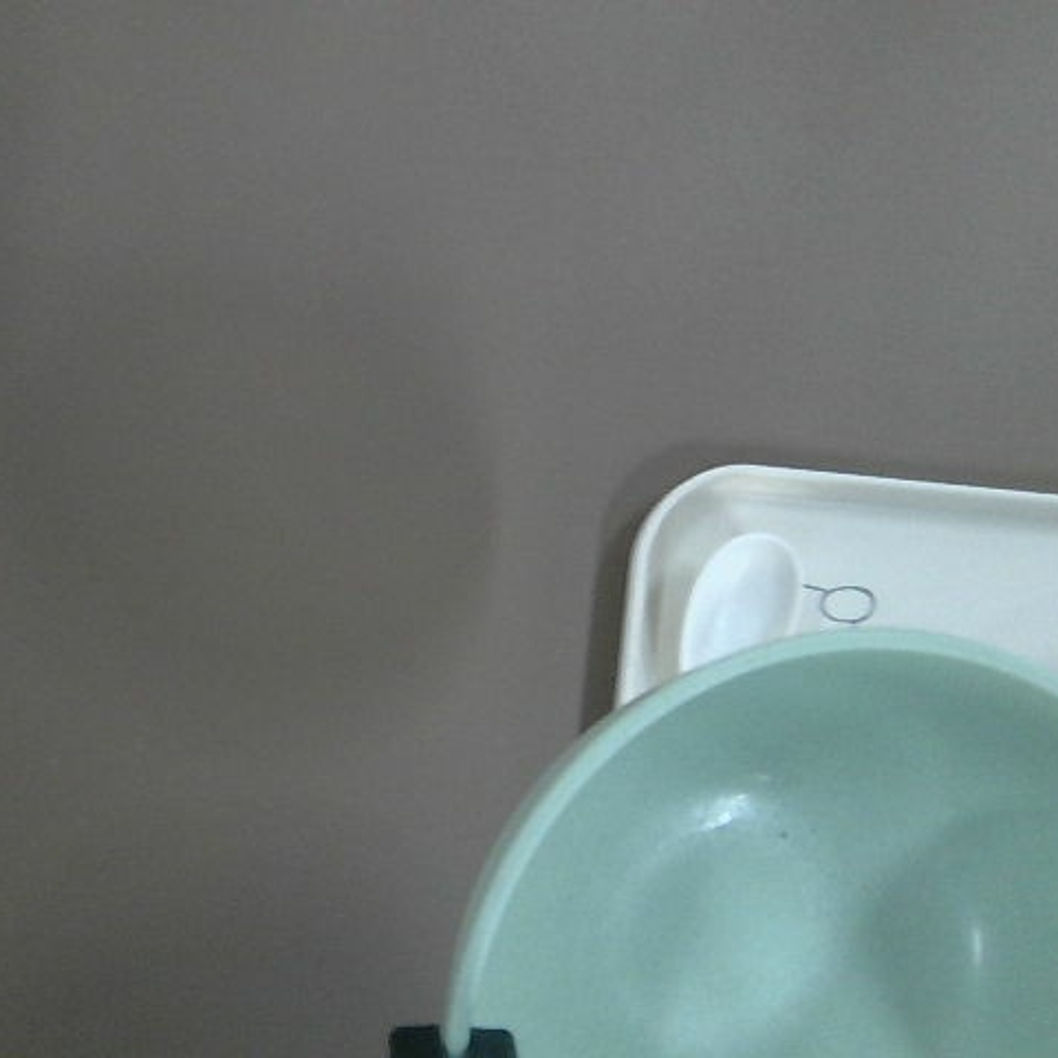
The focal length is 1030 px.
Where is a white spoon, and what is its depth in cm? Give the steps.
Position in the image: (743, 600)
Edge pixels: (685, 613), (799, 572)
Span in the image = sqrt((799 - 685)^2 + (613 - 572)^2) = 121 px
Physical span ≈ 3.7 cm
Depth = focal length * physical span / span in the image = 1030 * 3.7 / 121 = 31.5 cm
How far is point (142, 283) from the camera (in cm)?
30.8
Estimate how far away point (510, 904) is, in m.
0.187
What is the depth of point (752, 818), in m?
0.202
